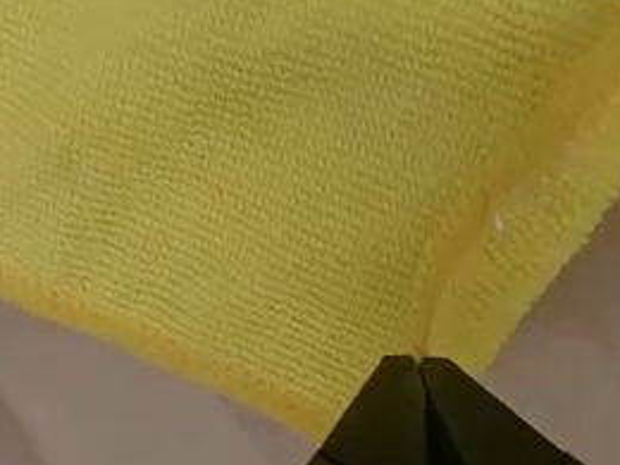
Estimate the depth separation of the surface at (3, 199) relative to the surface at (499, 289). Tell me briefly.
Around 2.8 centimeters deeper.

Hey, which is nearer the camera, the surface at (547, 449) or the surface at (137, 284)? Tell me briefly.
The surface at (547, 449) is in front.

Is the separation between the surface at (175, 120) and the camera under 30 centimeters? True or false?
true

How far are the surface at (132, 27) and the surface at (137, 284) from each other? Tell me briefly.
roughly 4.5 centimeters

